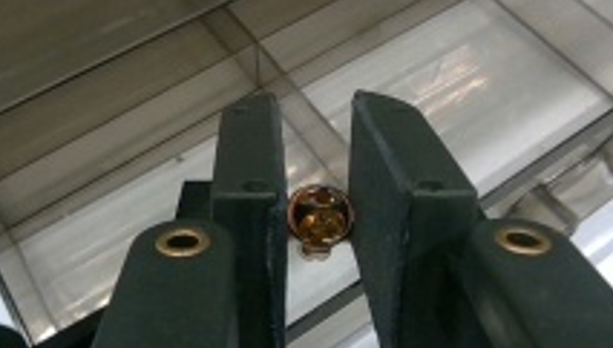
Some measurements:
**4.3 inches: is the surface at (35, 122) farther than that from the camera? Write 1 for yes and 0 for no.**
1

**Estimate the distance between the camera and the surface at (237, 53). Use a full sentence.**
In this image, the depth of the surface at (237, 53) is roughly 7 inches.

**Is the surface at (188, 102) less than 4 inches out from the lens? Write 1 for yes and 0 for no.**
0

